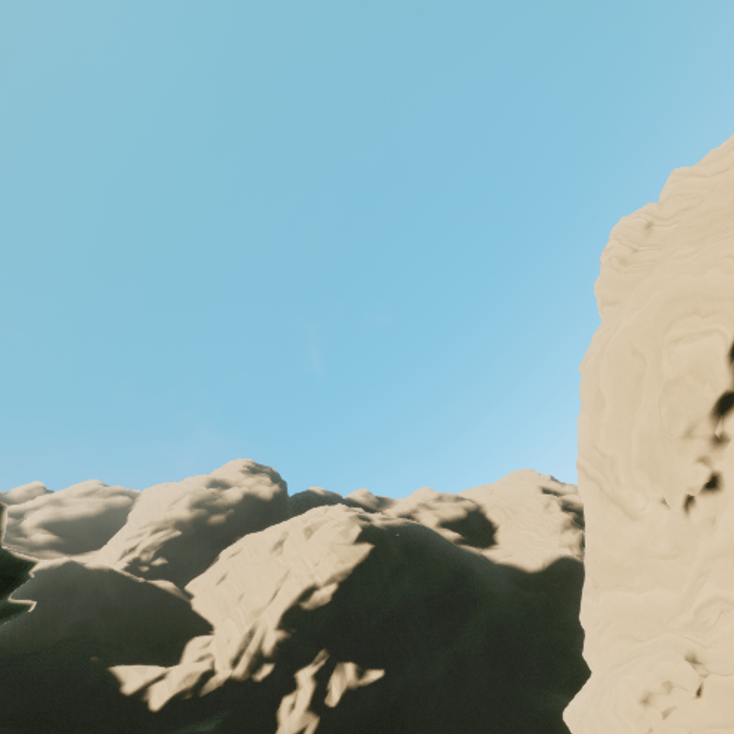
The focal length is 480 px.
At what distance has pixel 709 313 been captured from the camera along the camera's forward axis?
77.2ft

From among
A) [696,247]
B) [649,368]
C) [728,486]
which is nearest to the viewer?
[728,486]

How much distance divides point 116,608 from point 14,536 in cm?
2849

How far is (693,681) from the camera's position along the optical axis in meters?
19.4

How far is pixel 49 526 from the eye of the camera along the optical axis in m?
71.0

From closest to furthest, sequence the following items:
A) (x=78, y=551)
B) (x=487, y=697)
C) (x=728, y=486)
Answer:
(x=728, y=486)
(x=487, y=697)
(x=78, y=551)

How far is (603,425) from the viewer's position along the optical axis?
2892cm

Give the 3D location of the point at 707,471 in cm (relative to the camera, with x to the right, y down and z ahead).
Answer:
(1628, 512, 2296)

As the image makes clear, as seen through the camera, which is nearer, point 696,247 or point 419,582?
point 696,247

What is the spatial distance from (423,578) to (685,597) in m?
38.2

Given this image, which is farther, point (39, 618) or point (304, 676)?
point (39, 618)

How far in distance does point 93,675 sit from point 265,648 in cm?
1620

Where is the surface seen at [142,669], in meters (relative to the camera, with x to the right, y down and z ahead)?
(-22.02, 29.66, 43.40)

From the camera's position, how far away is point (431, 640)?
49707 millimetres

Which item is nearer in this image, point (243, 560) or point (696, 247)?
point (696, 247)

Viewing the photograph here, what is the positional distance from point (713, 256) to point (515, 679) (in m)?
47.1

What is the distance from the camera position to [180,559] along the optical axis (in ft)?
206

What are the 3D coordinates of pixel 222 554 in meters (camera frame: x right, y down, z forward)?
(-19.33, 25.24, 60.91)

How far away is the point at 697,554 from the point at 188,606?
51431mm

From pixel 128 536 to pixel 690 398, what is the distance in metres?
67.2

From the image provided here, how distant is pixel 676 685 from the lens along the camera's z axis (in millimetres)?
19903

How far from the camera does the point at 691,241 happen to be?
33.3 metres

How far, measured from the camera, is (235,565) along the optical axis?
5710 cm
